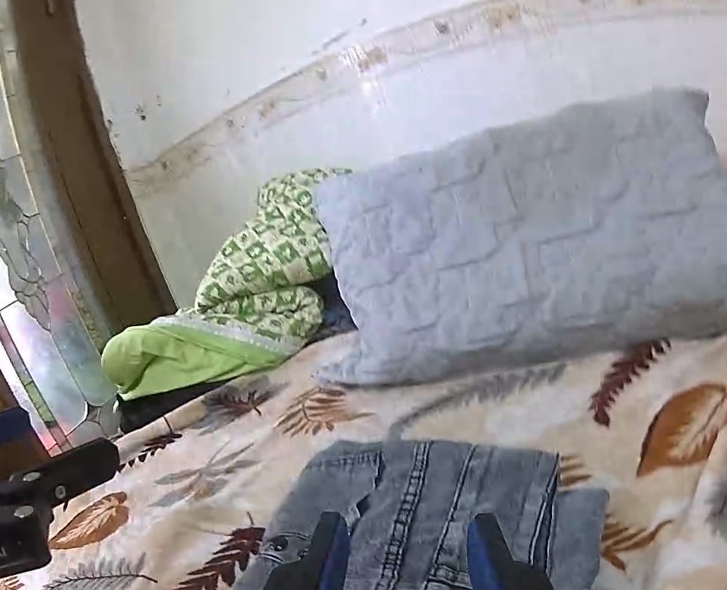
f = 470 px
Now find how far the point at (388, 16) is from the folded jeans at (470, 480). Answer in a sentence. The real-world distance between the folded jeans at (470, 480) and the point at (388, 16) is approximately 98.4 centimetres.
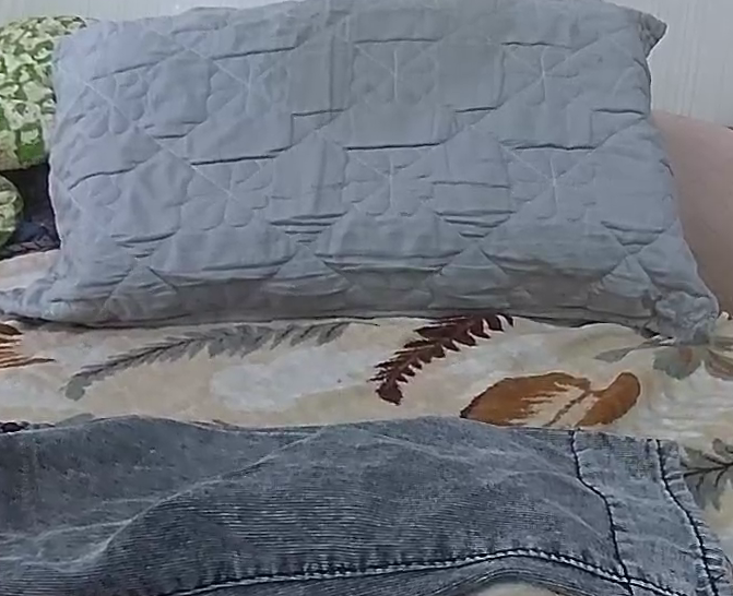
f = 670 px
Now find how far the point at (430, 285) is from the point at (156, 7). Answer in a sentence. The real-world distance between the point at (156, 7) and the point at (430, 285) is approximately 72.2 centimetres.
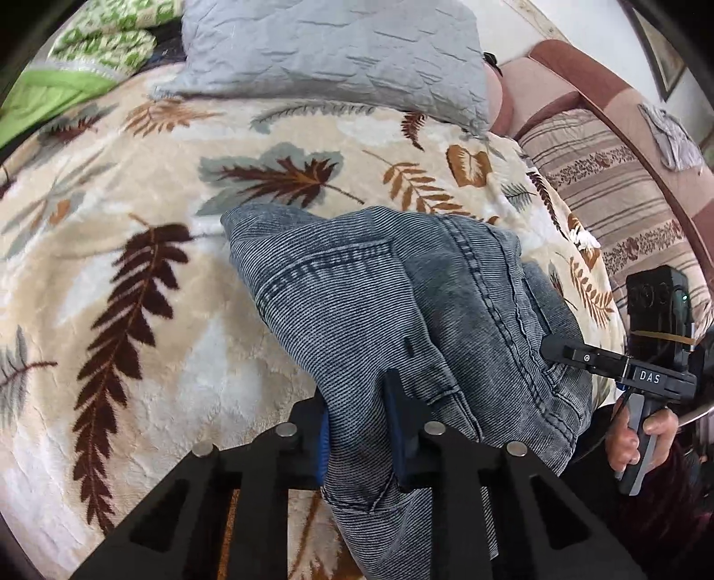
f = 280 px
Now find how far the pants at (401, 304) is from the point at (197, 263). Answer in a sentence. The real-world distance between the point at (197, 263) and the pants at (401, 304) is approximately 13.2 centimetres.
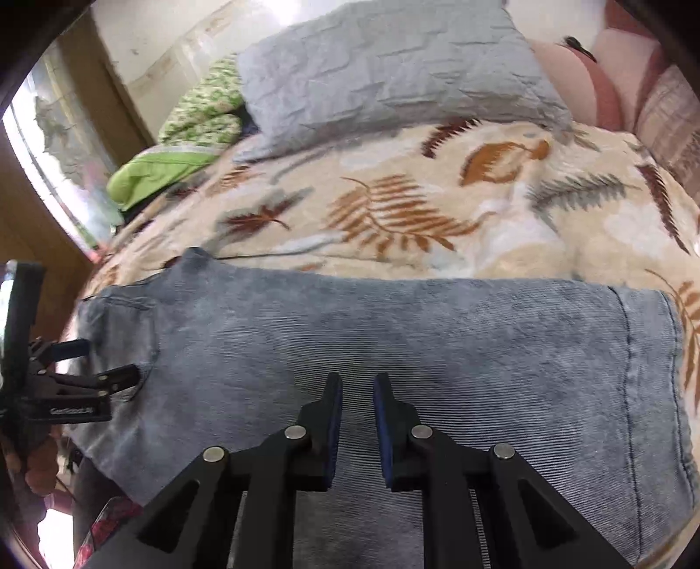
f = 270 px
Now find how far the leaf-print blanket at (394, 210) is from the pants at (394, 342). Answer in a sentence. The real-world distance between the pants at (394, 342) and the leaf-print blanket at (394, 210) is approximately 15.4 centimetres.
